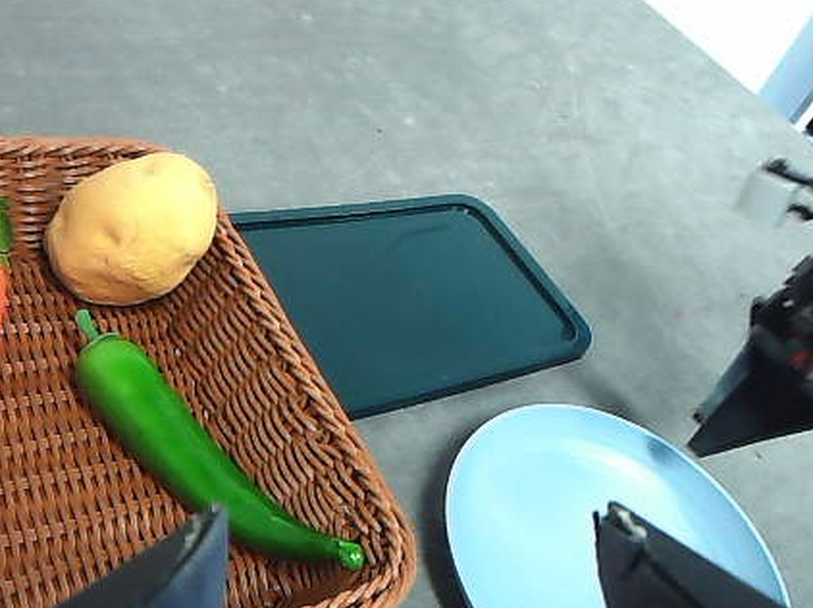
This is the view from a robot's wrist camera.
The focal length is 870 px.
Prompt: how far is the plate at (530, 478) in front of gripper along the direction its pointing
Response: Depth-wise, along the approach, the plate at (530, 478) lies in front of the fingers by 333 millimetres.

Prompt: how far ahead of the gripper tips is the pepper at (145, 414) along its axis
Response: Moving straight along its axis, the tool tip reaches the level of the pepper at (145, 414) after 243 millimetres.

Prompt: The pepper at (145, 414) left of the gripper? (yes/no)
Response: Yes

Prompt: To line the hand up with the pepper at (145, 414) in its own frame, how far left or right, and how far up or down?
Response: To center the pepper at (145, 414) on the tool axis, the gripper moves 118 millimetres to the left and 85 millimetres down.

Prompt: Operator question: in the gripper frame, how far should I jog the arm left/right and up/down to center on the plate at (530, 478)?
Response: In the gripper's own frame, pointing the fingers straight at the plate at (530, 478) calls for a shift of 64 millimetres to the right and 165 millimetres down.

